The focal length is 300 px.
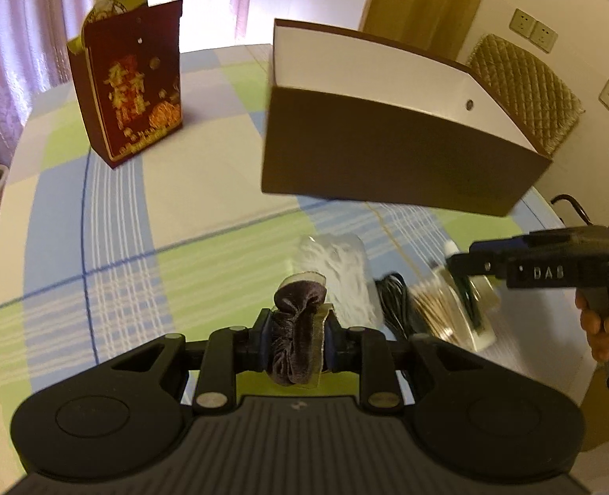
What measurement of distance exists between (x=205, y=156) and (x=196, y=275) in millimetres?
148

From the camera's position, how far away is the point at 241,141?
0.33m

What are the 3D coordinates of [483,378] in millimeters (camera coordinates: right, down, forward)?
(47, 35, 62)

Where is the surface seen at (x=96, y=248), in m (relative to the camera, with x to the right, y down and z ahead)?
(-0.190, 0.002, 0.220)

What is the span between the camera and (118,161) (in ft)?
0.88

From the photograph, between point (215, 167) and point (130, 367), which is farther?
point (215, 167)

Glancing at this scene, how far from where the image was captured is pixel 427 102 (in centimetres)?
44.8

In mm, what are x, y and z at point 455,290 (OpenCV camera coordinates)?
(129, 37, 226)

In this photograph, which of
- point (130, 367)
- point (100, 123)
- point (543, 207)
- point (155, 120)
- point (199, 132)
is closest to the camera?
point (130, 367)

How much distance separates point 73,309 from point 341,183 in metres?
0.27

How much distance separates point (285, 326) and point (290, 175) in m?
0.17

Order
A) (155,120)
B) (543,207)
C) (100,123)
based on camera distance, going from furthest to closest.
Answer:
(543,207) → (155,120) → (100,123)

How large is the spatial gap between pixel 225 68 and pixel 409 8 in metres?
0.58

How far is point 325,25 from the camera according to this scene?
13.15 inches

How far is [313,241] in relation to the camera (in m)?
0.24

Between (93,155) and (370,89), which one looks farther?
(370,89)

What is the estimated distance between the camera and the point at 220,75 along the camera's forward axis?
1.369 ft

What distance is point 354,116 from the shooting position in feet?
0.71

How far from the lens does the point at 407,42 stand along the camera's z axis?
0.69 meters

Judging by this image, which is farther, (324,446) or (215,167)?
(215,167)

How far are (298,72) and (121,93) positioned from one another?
28.0cm

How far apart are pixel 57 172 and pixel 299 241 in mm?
304

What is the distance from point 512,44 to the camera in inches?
23.41
